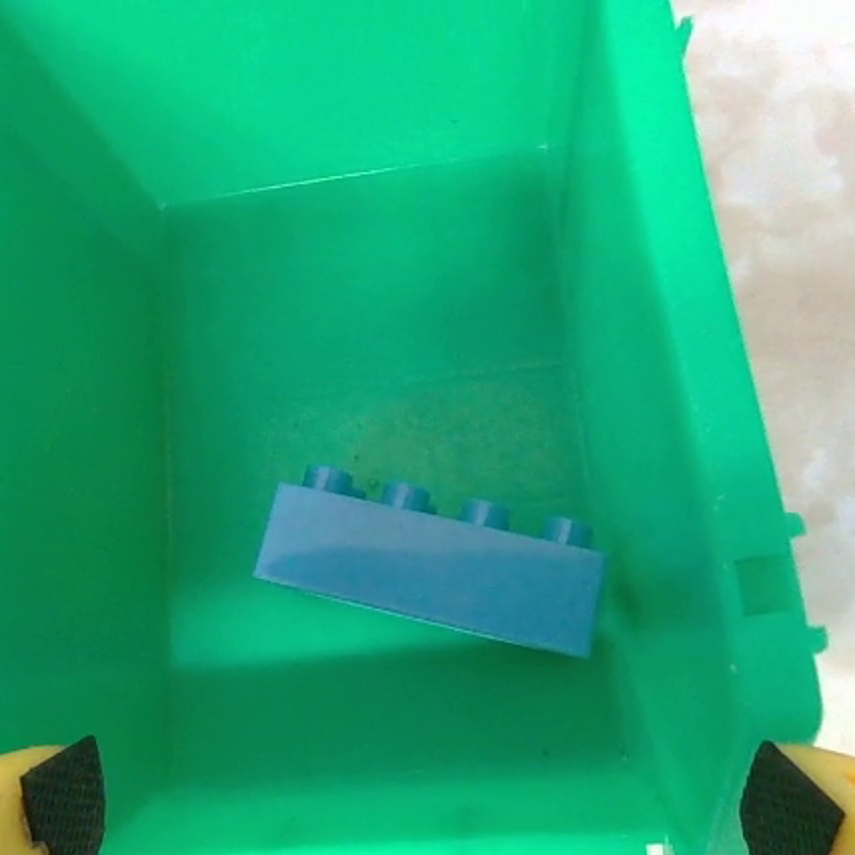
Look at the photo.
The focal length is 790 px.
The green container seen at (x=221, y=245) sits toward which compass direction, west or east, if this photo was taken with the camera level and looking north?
west
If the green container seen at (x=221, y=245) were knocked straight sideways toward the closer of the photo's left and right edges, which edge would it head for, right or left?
left
